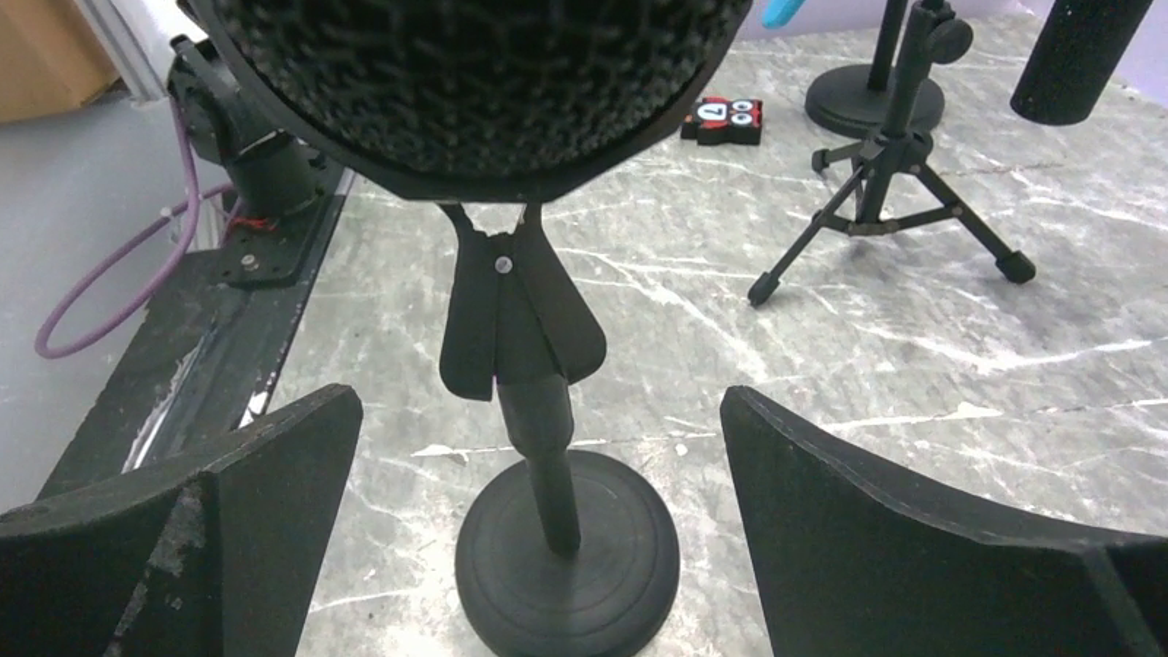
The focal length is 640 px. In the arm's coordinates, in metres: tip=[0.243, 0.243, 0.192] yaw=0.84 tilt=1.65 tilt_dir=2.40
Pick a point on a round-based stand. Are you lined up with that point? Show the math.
Round-based stand: pixel (564, 612)
Going straight down, the gripper lands at: (584, 648)
Offset right in the picture ≈ -0.008 m
Offset up in the picture ≈ 0.015 m
Picture right, in the arm's axes = (cos(yaw), sin(yaw)) = (cos(0.84), sin(0.84)) = (0.667, 0.745)
Picture up, in the arm's axes = (-sin(yaw), cos(yaw)) = (-0.745, 0.667)
Move = offset right × picture right + offset up × picture up = -0.008 × (0.667, 0.745) + 0.015 × (-0.745, 0.667) = (-0.017, 0.004) m
New position = tip + move = (0.243, 0.243) + (-0.017, 0.004) = (0.226, 0.247) m
Distance to move = √((-0.017)² + 0.004²) = 0.017 m
Lined up (within 0.02 m)? 0.017 < 0.02, so yes
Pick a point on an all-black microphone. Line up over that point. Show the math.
All-black microphone: pixel (1101, 6)
Going straight down, the gripper lands at: (584, 648)
Offset right in the picture ≈ 0.271 m
Offset up in the picture ≈ 0.237 m
Picture right, in the arm's axes = (cos(yaw), sin(yaw)) = (cos(0.84), sin(0.84)) = (0.667, 0.745)
Picture up, in the arm's axes = (-sin(yaw), cos(yaw)) = (-0.745, 0.667)
Move = offset right × picture right + offset up × picture up = 0.271 × (0.667, 0.745) + 0.237 × (-0.745, 0.667) = (0.004, 0.360) m
New position = tip + move = (0.243, 0.243) + (0.004, 0.360) = (0.247, 0.603) m
Distance to move = √(0.004² + 0.360²) = 0.360 m
Lined up before moving (within 0.02 m)? 0.360 ≥ 0.02, so no
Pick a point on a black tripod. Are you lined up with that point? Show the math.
Black tripod: pixel (895, 149)
Going straight down, the gripper lands at: (584, 648)
Offset right in the picture ≈ 0.202 m
Offset up in the picture ≈ 0.255 m
Picture right, in the arm's axes = (cos(yaw), sin(yaw)) = (cos(0.84), sin(0.84)) = (0.667, 0.745)
Picture up, in the arm's axes = (-sin(yaw), cos(yaw)) = (-0.745, 0.667)
Move = offset right × picture right + offset up × picture up = 0.202 × (0.667, 0.745) + 0.255 × (-0.745, 0.667) = (-0.055, 0.321) m
New position = tip + move = (0.243, 0.243) + (-0.055, 0.321) = (0.188, 0.564) m
Distance to move = √((-0.055)² + 0.321²) = 0.326 m
Lined up (within 0.02 m)? 0.326 ≥ 0.02, so no
